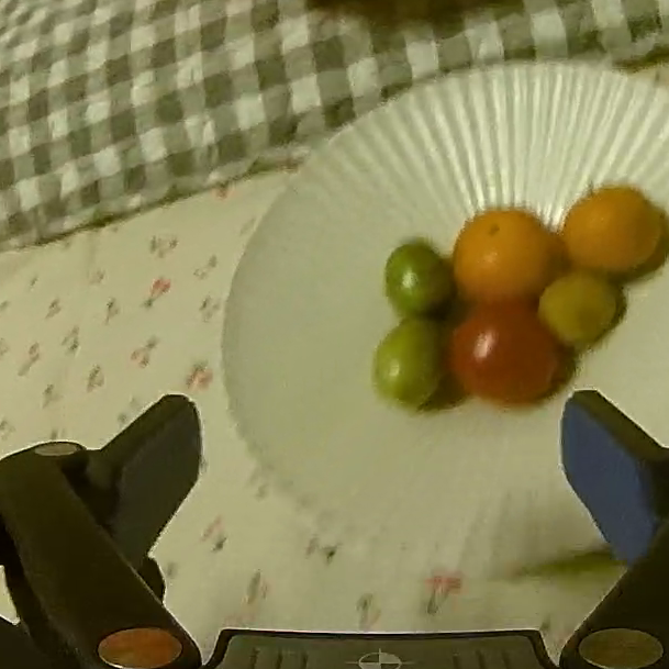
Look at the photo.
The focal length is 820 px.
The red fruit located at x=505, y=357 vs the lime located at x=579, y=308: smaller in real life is the lime.
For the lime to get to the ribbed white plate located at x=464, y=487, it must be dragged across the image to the left.
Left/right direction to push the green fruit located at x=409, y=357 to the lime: right.
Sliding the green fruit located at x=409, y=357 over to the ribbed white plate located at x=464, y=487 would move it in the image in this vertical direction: down.
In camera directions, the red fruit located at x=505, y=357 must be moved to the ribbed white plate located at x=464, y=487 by 16 mm left, 42 mm down and 17 mm back.
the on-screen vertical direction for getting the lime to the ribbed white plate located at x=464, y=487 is down
